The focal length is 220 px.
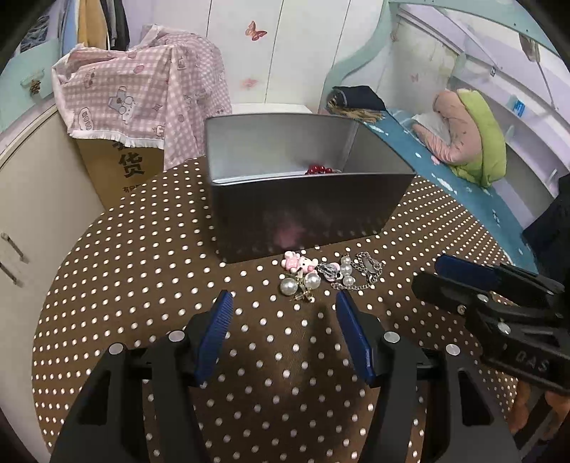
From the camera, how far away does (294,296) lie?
142mm

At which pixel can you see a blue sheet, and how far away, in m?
[445, 171], 1.004 m

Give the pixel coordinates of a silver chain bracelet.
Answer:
(367,272)

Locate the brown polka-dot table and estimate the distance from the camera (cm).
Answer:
(143, 271), 13.5 cm

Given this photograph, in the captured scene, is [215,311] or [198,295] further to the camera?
[198,295]

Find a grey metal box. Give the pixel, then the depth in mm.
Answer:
(303, 210), 131 mm

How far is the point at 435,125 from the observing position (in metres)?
1.069

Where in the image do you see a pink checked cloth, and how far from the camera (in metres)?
(143, 93), 0.412 metres

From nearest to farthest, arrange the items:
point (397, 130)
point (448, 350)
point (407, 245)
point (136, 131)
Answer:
point (448, 350) → point (407, 245) → point (136, 131) → point (397, 130)

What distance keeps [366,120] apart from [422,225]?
4.094ft

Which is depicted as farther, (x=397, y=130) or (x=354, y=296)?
(x=397, y=130)

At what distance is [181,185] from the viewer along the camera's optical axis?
0.194 metres

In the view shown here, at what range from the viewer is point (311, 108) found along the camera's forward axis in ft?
4.462

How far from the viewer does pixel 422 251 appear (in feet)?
0.605

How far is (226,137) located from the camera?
16.7cm

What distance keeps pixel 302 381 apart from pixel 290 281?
0.209ft

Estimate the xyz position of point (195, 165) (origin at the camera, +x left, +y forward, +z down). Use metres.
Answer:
(0.099, 0.217, -0.081)

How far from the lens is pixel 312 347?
12.3cm

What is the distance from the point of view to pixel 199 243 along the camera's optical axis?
0.158 metres

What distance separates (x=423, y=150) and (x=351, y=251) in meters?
1.360

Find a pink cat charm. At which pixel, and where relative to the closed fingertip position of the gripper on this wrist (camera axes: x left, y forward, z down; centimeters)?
(299, 263), offset (-1.0, 2.1, -1.8)

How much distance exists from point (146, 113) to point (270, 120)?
0.549 meters

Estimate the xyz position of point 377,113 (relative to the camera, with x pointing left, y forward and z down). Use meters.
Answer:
(-0.586, 1.169, -0.810)
